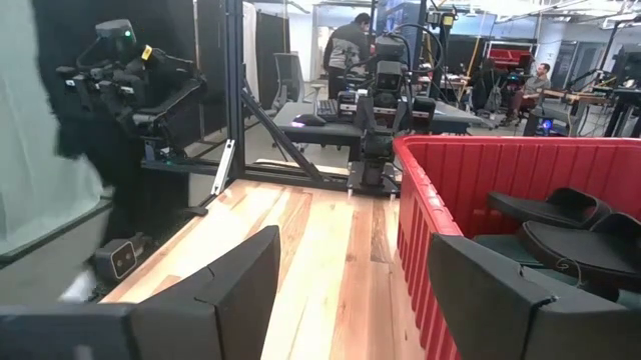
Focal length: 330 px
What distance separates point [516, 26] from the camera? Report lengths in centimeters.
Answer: approximately 486.9 cm
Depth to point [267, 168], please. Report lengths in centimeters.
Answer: approximately 91.6 cm
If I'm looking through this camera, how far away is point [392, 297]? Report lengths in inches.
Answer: approximately 19.2 in
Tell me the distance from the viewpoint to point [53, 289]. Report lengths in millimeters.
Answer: approximately 1579 mm
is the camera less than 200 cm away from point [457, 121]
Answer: yes
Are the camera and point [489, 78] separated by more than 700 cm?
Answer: no
